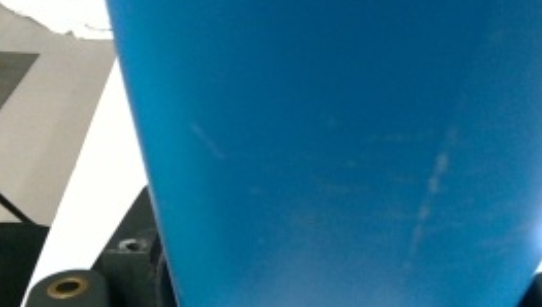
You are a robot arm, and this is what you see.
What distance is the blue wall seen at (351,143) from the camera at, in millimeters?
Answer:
41 mm.
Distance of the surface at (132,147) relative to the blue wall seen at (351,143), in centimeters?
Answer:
25.0 cm.
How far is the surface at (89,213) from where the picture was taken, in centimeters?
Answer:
23.4 cm.
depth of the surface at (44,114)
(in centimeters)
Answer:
143.3 cm.
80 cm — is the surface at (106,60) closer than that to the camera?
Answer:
No.
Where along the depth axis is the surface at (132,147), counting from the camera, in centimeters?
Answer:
27.4 cm.
